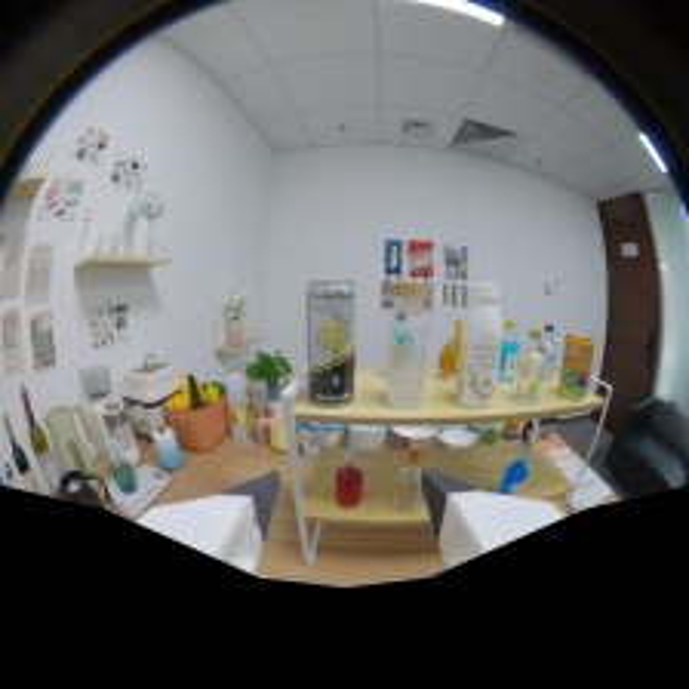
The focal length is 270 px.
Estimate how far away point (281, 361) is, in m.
1.518
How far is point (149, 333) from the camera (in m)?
0.862
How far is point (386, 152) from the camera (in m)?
1.817
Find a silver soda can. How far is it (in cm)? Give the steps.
Pixel: (327, 302)
Opposite edges: (332, 281), (332, 404)
Apparent size = 404 - 281 = 123 px
True size ≈ 13.7 cm
Distance = focal length · true size / apparent size = 270 · 13.7 / 123 = 30.1 cm
